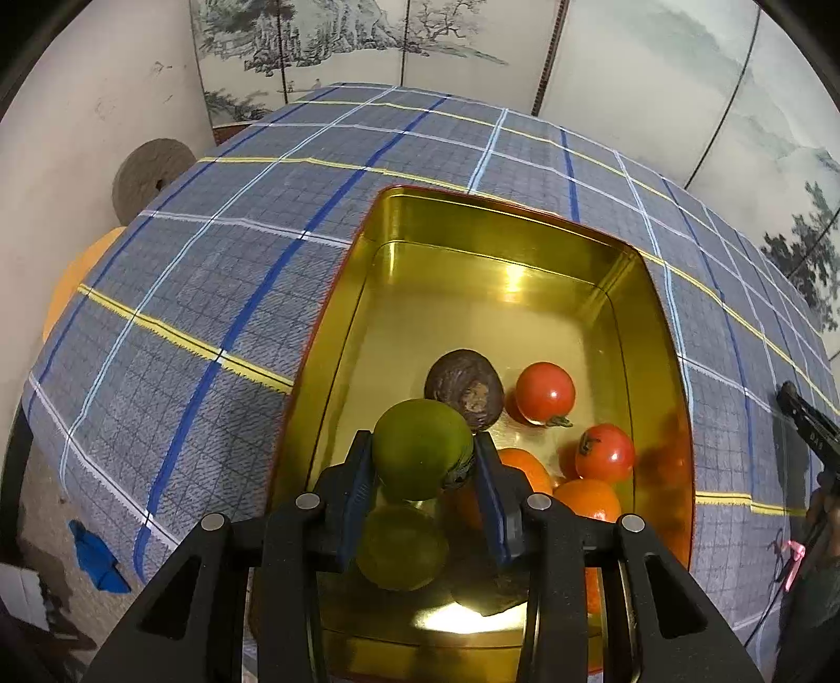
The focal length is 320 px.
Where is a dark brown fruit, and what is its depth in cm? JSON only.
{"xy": [462, 380], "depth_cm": 13.9}
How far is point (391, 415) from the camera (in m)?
0.109
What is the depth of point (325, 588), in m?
0.113
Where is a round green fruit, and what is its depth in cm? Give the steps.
Position in the image: (421, 440)
Edge pixels: (372, 449), (472, 449)
Apparent size = 472 − 372 = 100 px
Real size ≈ 3.4 cm
Distance from the camera = focal length × real size ÷ apparent size = 320 × 3.4 ÷ 100 = 10.9 cm
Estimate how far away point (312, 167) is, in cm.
26.7
